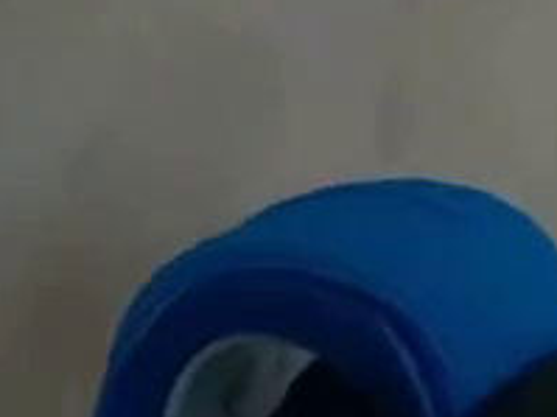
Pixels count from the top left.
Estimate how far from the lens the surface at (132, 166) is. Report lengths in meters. Roughly 0.157m.
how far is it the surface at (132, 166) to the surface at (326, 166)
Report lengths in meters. Estimated: 0.034m.
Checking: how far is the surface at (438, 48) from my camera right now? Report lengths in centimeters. Estimated at 17.2cm.
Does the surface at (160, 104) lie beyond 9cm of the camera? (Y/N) Y
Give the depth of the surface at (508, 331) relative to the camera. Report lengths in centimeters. Roughly 9.2cm.
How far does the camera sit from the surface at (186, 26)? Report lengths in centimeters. Depth: 16.1cm.
